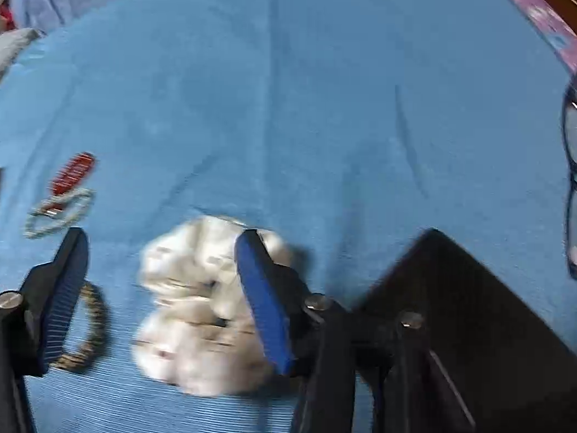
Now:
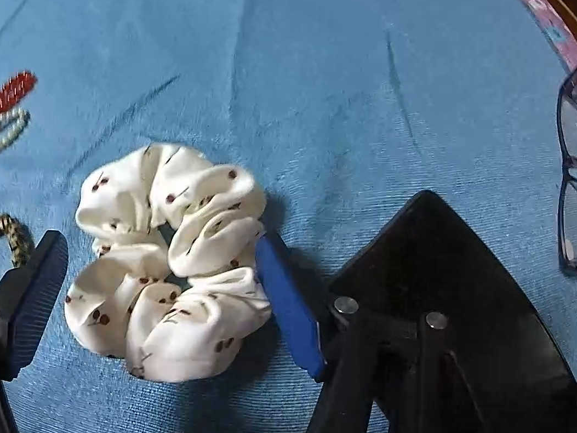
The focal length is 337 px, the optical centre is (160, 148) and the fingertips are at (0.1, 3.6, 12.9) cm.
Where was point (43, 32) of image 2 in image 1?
[95, 111]
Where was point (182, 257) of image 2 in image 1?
[225, 305]
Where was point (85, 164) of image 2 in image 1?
[144, 234]
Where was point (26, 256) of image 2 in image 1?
[97, 312]
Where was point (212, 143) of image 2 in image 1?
[248, 209]
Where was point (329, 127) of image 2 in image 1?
[346, 183]
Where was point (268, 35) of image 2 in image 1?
[293, 99]
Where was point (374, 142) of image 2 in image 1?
[386, 192]
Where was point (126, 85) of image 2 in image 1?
[175, 161]
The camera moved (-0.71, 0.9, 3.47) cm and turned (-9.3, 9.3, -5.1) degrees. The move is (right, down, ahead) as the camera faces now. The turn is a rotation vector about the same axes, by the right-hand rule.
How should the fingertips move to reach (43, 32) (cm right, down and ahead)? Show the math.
Match in image 1: (95, 111)
Lens distortion: too large to triangulate
Estimated depth ~ 29.3 cm
Right of the camera ~ -11.2 cm
Down from the camera ~ -11.0 cm
Offset = (right, down, depth) - fingertips = (-11.2, -11.0, 29.3) - (0.1, 3.6, 12.9) = (-11.3, -14.6, 16.4) cm
If I closed now, would that point be between the fingertips? no
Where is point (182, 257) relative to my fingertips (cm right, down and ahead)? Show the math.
Match in image 1: (225, 305)
Lens distortion: too large to triangulate
Estimated depth ~ 10.4 cm
Right of the camera = (x - centre x) * depth / focal length = (182 - 160) * 10.4 / 337 = 0.7 cm
Down from the camera = (y - centre y) * depth / focal length = (257 - 148) * 10.4 / 337 = 3.4 cm
Offset = (right, down, depth) - fingertips = (0.7, 3.4, 10.4) - (0.1, 3.6, 12.9) = (0.6, -0.2, -2.5) cm
If I closed now, would that point be between the fingertips? yes
